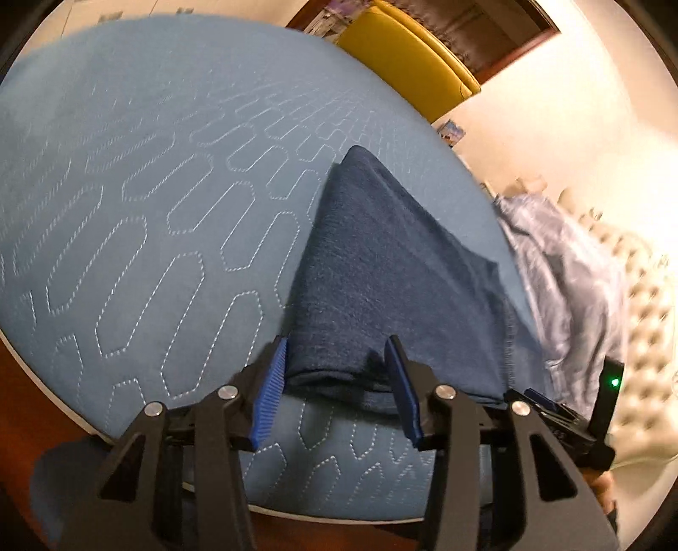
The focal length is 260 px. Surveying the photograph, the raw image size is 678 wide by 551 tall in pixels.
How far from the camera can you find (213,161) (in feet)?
0.56

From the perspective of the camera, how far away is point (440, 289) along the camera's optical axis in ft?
0.82

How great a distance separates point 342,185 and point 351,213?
0.04m

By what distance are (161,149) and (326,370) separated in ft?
0.62

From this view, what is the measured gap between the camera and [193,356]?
0.11 m

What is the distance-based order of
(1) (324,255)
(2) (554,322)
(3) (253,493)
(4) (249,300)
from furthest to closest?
(2) (554,322) > (1) (324,255) > (4) (249,300) > (3) (253,493)

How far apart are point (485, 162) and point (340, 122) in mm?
2351

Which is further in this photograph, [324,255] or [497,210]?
[497,210]

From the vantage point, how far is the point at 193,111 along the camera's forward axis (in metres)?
0.18

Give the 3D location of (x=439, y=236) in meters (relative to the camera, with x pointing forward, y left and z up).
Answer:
(0.294, -0.119, 0.052)

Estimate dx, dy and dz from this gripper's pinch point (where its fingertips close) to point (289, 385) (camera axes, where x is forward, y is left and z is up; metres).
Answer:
(0.001, 0.027, -0.022)

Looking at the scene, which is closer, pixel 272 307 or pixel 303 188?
pixel 272 307

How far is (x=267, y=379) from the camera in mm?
89

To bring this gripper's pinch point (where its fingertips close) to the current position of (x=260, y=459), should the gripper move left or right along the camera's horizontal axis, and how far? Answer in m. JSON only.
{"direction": "left", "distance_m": 0.040}

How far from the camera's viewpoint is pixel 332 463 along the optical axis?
12.6 cm

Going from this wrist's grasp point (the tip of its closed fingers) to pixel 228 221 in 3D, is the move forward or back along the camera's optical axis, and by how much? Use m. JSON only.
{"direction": "forward", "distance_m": 0.027}

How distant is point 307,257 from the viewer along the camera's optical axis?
179 mm

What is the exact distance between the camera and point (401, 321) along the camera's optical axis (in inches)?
7.23

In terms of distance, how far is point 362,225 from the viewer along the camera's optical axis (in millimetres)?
208

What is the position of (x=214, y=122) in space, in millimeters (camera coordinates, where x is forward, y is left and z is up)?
(190, 116, 146)

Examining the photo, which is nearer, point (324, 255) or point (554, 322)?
point (324, 255)

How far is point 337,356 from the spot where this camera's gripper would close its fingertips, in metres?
0.006

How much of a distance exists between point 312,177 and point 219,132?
104 millimetres

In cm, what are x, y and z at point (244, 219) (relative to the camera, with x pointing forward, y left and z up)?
(16.7, 6.5, 4.2)

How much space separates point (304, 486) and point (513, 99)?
2.76m

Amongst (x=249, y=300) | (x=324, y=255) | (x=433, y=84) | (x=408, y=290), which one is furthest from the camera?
(x=433, y=84)

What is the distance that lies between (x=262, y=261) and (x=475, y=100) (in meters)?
2.51
